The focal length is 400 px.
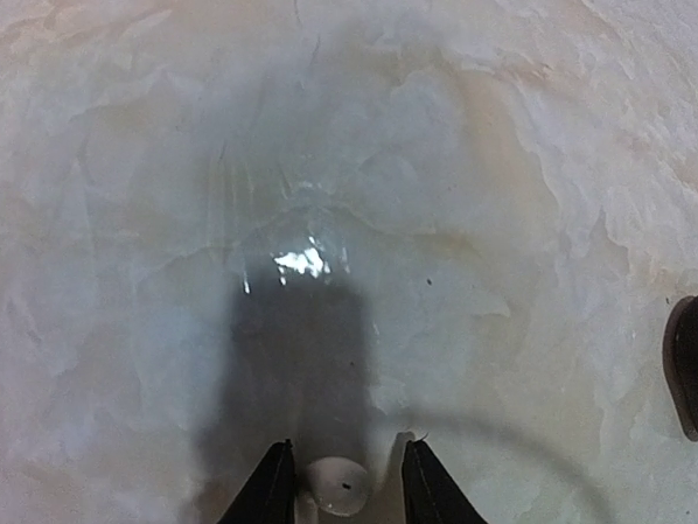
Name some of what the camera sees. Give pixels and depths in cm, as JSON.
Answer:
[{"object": "table", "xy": [319, 152], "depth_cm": 10.7}, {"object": "white earbud", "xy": [337, 490], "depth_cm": 9.6}]

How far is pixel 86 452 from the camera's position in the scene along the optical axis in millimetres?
89

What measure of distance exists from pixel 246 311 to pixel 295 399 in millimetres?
26

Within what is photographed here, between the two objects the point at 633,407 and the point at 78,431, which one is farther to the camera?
the point at 633,407

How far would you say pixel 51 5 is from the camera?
0.102m

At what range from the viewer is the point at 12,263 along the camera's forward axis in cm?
9.2

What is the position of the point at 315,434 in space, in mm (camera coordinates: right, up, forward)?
(-9, -46, 98)

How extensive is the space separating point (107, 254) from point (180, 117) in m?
0.045

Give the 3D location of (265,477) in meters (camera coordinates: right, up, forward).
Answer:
(-0.017, -0.045, 0.074)

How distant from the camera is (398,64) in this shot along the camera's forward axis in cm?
11.4

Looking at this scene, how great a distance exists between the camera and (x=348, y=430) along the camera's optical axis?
0.326 feet

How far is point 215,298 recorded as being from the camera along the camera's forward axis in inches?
3.91

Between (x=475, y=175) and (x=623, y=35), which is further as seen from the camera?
(x=623, y=35)

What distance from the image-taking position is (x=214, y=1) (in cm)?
10.9

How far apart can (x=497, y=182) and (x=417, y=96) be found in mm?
36

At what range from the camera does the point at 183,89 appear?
0.343ft

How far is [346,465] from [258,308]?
0.158 ft

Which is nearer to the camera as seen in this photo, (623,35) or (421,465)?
(421,465)
